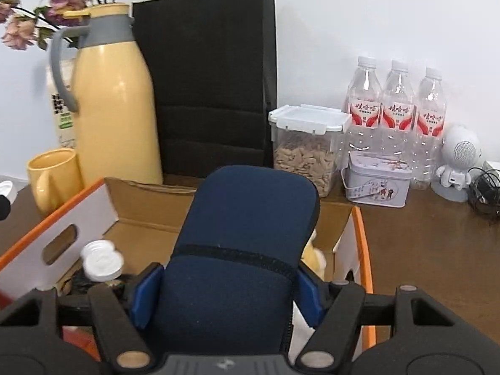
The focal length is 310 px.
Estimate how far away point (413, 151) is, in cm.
48.7
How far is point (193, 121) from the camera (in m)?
0.537
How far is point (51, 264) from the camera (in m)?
0.311
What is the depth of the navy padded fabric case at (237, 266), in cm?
13.3
